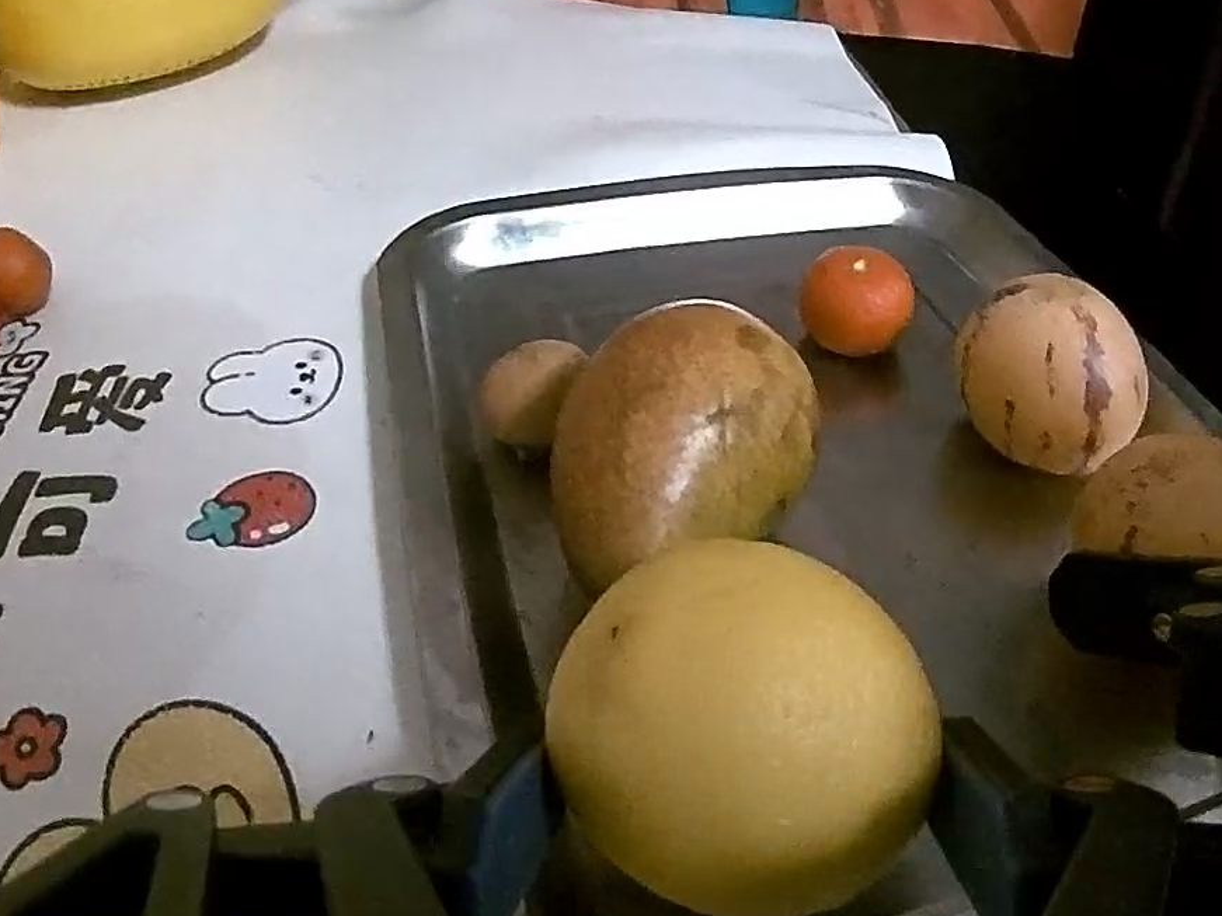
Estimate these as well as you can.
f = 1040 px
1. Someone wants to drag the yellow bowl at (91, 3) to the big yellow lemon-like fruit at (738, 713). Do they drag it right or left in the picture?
right
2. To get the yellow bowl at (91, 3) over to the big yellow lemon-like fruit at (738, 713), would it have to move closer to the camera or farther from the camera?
closer
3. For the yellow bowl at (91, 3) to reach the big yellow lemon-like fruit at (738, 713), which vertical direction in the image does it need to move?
down
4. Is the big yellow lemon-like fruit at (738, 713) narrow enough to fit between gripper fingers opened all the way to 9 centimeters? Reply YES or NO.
YES
